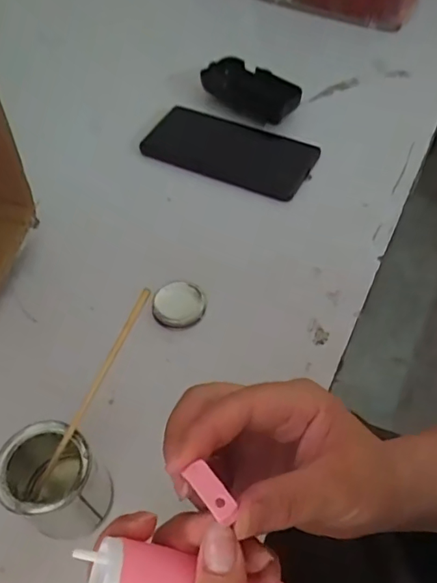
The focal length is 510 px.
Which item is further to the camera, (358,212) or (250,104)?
(250,104)

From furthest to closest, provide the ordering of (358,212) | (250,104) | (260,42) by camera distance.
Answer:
(260,42) → (250,104) → (358,212)

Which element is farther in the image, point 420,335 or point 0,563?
point 420,335

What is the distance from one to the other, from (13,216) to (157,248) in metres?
0.140

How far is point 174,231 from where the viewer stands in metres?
0.495

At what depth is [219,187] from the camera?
47.6 cm

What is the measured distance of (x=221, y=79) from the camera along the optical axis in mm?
566

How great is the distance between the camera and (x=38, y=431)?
28.0cm

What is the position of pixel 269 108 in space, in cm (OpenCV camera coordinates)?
(5.1, -18.3, 54.0)

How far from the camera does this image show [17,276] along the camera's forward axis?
41.5 centimetres

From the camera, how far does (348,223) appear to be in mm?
446

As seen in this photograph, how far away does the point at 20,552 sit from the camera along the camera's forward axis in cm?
29.0

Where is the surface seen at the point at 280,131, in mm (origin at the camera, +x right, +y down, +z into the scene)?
(60, -153, 513)

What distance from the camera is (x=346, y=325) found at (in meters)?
0.383

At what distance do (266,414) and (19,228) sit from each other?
0.290 m

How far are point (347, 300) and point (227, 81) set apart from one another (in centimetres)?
29.7

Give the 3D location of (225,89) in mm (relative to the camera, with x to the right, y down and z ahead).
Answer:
(7, -209, 560)

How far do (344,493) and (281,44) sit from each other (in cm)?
66.2

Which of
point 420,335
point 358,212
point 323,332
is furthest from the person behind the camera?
point 420,335

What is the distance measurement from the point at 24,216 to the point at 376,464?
1.069 ft

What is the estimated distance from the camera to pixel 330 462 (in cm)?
22.2

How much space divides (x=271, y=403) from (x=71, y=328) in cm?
22.7
